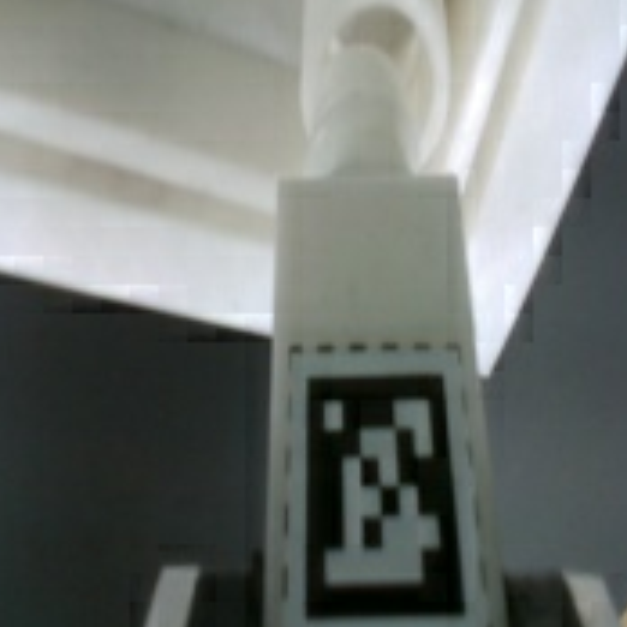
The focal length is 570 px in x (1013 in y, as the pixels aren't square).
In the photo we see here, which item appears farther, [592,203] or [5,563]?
[5,563]

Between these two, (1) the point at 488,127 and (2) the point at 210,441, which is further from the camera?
(2) the point at 210,441

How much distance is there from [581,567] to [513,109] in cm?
20.5

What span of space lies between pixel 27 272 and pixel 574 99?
0.139m

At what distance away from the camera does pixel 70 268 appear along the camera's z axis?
15.5 cm

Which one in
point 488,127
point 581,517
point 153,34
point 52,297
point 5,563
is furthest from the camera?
point 5,563

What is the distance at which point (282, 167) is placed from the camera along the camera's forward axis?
0.141 m

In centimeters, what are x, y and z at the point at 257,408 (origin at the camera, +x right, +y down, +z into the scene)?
(-2.2, 2.1, 22.8)

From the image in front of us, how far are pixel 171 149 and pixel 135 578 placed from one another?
192 millimetres

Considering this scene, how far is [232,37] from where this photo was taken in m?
0.153

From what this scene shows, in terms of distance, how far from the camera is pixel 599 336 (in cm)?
20.5

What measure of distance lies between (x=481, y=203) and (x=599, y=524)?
0.171 meters

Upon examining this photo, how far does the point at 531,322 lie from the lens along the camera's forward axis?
20.2 centimetres

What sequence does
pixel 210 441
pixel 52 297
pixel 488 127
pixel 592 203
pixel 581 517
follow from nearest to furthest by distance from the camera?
pixel 488 127 < pixel 592 203 < pixel 52 297 < pixel 210 441 < pixel 581 517

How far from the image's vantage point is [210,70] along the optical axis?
148 millimetres

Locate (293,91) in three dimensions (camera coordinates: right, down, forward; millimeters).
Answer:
(-5, -33, 152)

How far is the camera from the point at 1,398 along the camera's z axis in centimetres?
22.8

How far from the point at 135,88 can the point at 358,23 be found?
0.185ft

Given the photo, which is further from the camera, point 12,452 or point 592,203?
point 12,452

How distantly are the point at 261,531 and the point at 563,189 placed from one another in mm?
176

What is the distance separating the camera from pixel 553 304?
0.648ft

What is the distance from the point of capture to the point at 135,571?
290 millimetres

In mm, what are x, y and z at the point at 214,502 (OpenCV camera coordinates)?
(-45, 48, 260)
